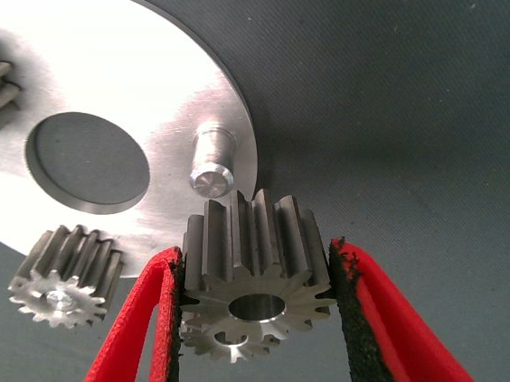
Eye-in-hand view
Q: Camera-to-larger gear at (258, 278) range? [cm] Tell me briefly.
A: I'd estimate 8.0 centimetres.
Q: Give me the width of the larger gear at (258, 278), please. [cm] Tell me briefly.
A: 3.5 centimetres, roughly.
